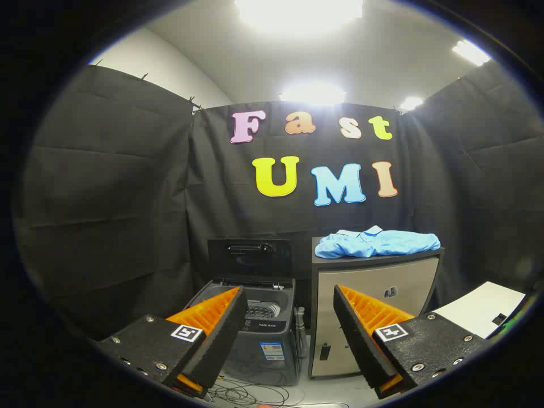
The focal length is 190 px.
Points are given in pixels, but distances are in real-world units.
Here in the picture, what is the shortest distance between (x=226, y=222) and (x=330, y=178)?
0.795 metres

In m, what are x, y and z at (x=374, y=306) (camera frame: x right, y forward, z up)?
(0.067, 0.093, -0.080)

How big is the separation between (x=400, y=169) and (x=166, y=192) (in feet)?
5.483

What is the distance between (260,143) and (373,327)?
1373 mm

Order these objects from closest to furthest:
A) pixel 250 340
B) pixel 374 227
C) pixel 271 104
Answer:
1. pixel 250 340
2. pixel 374 227
3. pixel 271 104

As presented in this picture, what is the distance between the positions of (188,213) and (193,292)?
2.038 ft

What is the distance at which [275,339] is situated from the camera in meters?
0.414

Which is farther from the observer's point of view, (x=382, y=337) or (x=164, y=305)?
(x=164, y=305)

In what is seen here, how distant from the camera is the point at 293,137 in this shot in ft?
4.324

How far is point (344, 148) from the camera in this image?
126.1 cm

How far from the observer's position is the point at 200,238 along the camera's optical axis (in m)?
1.160

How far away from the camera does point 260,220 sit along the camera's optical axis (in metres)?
1.241

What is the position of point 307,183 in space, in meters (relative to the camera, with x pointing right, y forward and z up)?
(0.248, 1.272, 0.163)

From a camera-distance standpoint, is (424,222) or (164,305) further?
(424,222)

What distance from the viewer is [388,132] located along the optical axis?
4.081 feet

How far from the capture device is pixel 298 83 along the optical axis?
2.228 meters

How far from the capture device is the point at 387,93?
2082 mm

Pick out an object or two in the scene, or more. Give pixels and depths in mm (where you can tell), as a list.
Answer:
- light blue garment [378,243]: 456 mm
- white board [480,309]
- beige cabinet [375,283]: 388 mm
- small dark top-loading washing machine [262,334]: 419 mm
